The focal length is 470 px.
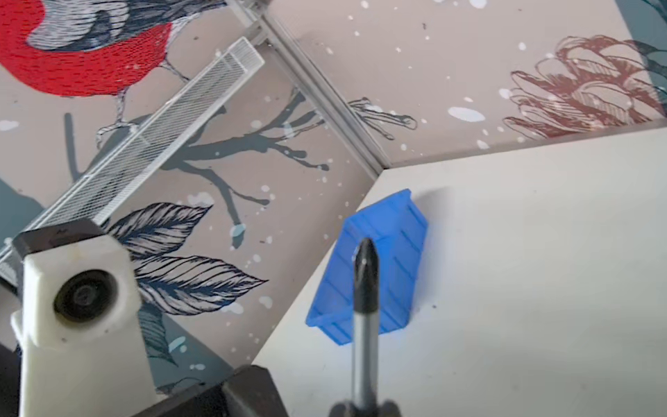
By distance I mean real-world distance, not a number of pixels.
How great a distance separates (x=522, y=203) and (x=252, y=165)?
48.9 centimetres

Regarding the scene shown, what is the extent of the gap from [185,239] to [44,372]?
643mm

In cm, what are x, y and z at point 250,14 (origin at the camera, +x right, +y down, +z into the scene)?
(-15.2, -33.9, 84.7)

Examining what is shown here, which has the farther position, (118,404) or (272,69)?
(272,69)

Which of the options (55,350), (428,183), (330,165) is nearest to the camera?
(55,350)

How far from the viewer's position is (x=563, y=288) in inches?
17.98

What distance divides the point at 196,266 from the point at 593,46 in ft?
2.214

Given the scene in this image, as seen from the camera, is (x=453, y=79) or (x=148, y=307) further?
(x=148, y=307)

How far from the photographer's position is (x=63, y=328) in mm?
182

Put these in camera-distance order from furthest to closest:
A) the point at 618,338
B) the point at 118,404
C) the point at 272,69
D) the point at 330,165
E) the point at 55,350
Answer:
the point at 330,165 → the point at 272,69 → the point at 618,338 → the point at 118,404 → the point at 55,350

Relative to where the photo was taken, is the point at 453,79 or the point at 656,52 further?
the point at 453,79

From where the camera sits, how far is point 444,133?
81.1 centimetres

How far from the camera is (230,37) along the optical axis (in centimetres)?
84.8

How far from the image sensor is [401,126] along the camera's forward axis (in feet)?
2.864

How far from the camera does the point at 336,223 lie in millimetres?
960

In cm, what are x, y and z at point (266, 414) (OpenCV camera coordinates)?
(-2.6, 7.7, 20.0)

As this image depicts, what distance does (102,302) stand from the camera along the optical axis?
0.622ft

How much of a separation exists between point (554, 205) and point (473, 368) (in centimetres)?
20.3

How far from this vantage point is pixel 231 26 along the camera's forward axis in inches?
33.40

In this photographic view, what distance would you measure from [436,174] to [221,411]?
0.624 metres

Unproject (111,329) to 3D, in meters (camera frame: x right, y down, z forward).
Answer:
(-0.084, 0.042, 0.192)

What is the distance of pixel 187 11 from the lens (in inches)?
31.88

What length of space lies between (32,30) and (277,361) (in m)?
0.589
